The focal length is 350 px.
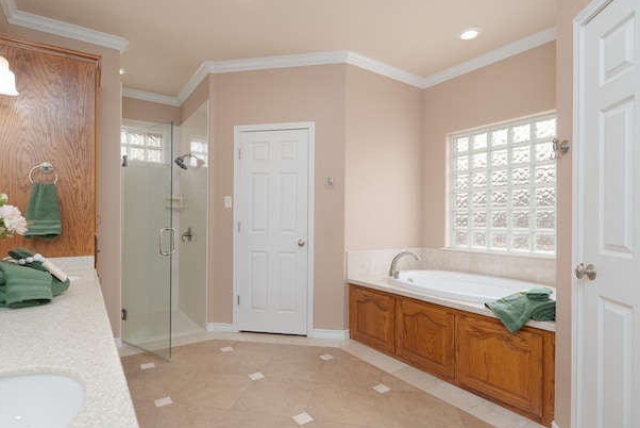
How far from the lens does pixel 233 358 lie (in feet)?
9.23

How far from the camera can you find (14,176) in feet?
6.86

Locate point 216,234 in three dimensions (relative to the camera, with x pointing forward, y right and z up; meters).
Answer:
(3.48, -1.02, -0.21)

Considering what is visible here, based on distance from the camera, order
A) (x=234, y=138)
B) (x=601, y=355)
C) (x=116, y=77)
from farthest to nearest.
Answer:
(x=234, y=138) > (x=116, y=77) > (x=601, y=355)

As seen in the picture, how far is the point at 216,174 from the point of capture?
11.4 ft

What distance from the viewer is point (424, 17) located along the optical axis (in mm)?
2696

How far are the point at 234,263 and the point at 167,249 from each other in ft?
2.10

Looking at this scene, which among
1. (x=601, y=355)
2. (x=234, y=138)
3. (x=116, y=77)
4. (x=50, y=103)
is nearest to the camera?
(x=601, y=355)

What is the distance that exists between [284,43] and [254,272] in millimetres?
2104

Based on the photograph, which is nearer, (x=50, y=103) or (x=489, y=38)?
(x=50, y=103)

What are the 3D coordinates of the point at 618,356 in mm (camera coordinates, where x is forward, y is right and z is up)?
(1376, 1149, -548)

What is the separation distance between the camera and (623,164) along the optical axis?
1.38 m

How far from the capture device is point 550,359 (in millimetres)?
1894

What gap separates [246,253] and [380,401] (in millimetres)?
1840

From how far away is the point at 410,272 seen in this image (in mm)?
3496

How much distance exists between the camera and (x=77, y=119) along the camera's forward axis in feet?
7.41

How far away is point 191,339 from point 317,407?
63.3 inches

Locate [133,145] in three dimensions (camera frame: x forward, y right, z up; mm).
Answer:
(3356, -1780, 652)

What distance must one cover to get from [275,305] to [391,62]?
2601mm

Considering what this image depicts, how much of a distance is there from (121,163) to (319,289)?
2058mm

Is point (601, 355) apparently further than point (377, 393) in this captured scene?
No

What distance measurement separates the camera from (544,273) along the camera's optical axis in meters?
2.88

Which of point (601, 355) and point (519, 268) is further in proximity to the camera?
point (519, 268)
